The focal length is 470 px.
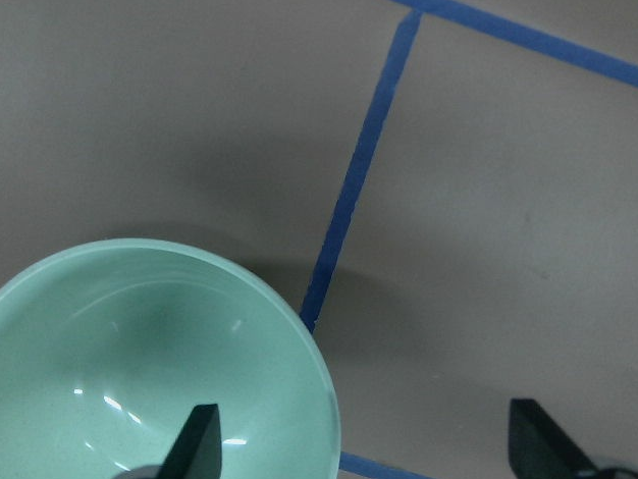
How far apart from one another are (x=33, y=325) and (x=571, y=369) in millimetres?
257

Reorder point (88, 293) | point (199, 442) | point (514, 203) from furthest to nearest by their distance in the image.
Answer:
point (514, 203)
point (88, 293)
point (199, 442)

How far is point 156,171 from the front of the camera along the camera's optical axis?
23.3 centimetres

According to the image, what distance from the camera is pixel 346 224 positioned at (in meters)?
0.235

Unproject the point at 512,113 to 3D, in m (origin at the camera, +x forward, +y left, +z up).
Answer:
(0.229, -0.094, 0.061)

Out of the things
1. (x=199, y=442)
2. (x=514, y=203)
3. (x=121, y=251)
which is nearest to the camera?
(x=199, y=442)

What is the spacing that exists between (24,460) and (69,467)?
2.0 cm

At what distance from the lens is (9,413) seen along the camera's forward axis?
20.6cm

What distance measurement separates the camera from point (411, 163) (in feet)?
0.760

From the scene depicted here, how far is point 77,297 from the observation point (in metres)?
0.210

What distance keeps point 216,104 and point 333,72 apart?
58 mm

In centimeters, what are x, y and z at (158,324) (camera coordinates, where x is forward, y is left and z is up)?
(23.0, 7.8, -4.1)

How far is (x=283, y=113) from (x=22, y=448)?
192 millimetres

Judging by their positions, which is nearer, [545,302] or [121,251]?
[121,251]

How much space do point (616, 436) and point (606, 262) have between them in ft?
0.305

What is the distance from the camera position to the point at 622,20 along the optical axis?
0.738ft

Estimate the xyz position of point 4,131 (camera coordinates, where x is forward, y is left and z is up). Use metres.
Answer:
(0.231, 0.153, 0.052)

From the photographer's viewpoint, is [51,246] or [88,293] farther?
[51,246]

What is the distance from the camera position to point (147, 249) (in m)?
0.180

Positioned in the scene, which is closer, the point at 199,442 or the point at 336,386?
the point at 199,442

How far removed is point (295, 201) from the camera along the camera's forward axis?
0.766 ft

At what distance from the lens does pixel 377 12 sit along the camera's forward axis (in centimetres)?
22.4

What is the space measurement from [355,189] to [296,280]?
0.178 feet
